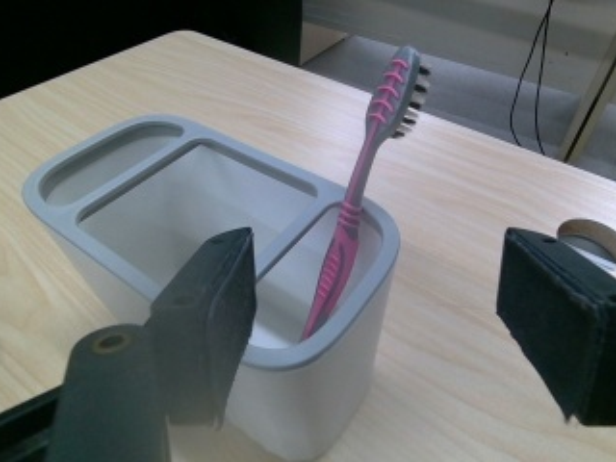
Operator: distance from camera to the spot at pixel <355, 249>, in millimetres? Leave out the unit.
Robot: 164
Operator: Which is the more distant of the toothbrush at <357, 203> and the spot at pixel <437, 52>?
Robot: spot at pixel <437, 52>
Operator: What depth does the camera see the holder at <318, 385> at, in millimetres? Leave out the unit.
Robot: 137
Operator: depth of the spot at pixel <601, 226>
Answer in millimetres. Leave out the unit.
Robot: 302
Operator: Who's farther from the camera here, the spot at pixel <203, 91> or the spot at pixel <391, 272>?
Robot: spot at pixel <203, 91>
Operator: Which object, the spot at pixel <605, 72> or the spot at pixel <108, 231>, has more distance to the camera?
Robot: spot at pixel <605, 72>
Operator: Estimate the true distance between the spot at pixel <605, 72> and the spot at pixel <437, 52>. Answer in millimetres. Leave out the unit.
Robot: 542
